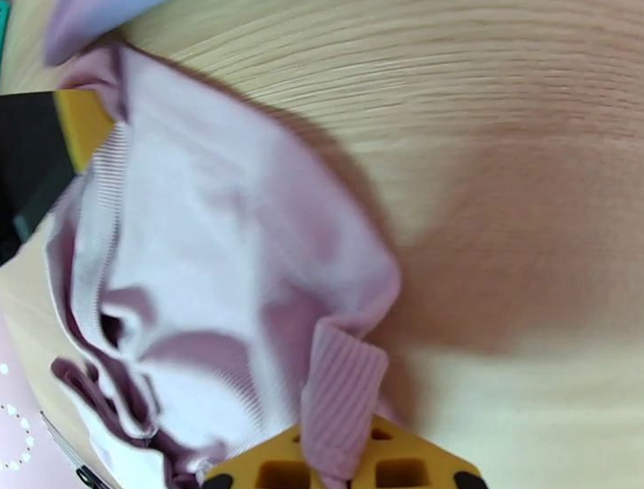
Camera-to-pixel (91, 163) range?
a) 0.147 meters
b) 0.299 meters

a

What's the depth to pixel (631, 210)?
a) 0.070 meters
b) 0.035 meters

a

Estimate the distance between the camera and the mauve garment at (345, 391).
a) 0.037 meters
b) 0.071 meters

b

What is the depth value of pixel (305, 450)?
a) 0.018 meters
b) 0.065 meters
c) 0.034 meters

b

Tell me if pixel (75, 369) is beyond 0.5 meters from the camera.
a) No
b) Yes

a

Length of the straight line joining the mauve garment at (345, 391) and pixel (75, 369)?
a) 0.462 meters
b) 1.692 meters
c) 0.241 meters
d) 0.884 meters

c

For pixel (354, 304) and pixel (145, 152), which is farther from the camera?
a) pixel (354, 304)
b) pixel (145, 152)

b

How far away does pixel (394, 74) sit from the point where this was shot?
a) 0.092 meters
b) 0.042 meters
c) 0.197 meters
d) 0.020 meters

a

